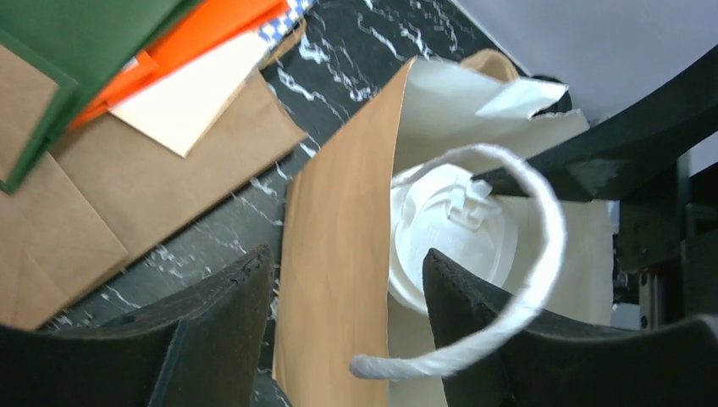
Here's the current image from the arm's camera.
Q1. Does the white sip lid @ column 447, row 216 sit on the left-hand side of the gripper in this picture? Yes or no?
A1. No.

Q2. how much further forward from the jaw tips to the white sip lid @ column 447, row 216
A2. 4.2 cm.

